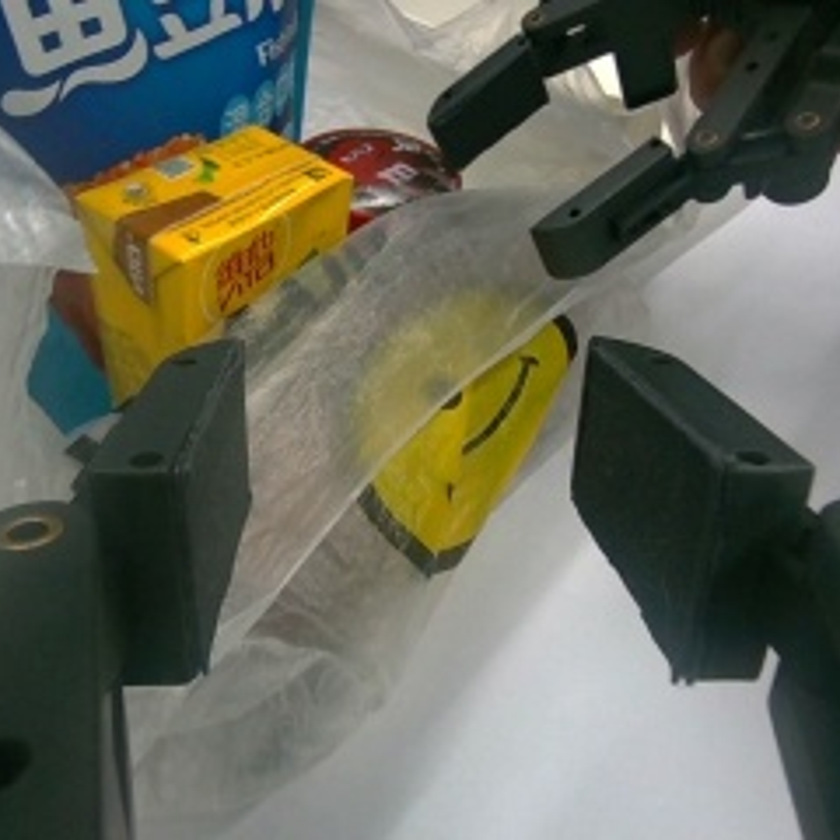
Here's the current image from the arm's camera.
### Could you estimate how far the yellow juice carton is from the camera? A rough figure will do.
186 millimetres or so.

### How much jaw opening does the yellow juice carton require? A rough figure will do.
42 millimetres, roughly.

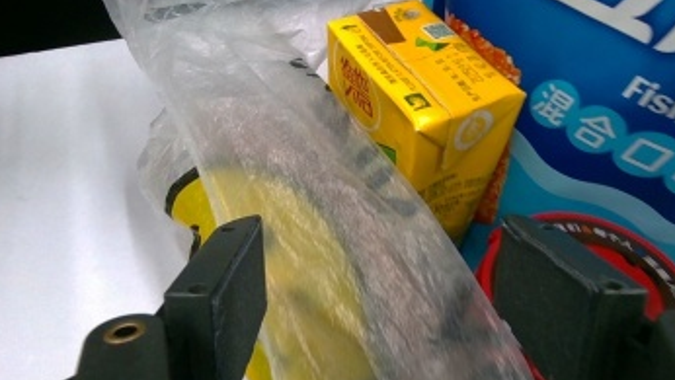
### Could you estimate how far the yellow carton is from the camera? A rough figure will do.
123 millimetres or so.

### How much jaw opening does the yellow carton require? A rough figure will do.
42 millimetres, roughly.

